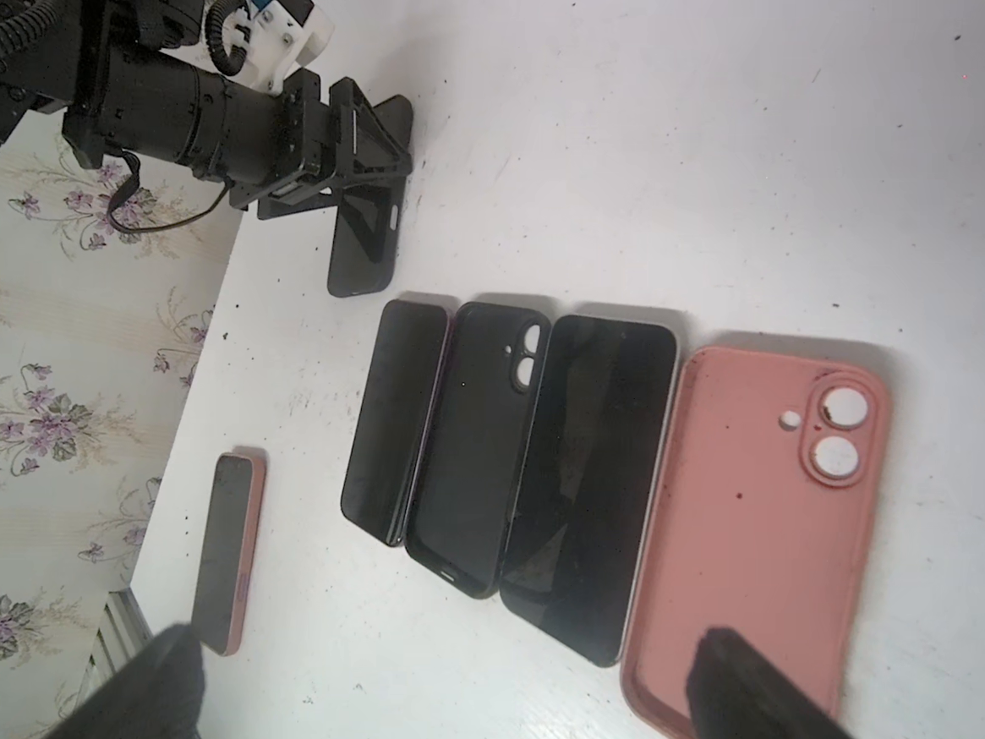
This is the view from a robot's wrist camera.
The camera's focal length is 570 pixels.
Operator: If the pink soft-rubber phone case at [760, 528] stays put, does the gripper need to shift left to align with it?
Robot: No
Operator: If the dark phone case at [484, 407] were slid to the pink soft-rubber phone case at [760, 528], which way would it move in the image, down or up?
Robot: Down
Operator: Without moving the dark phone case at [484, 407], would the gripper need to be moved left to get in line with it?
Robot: No
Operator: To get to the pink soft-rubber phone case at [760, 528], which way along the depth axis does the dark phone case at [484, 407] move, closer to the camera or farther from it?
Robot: Closer
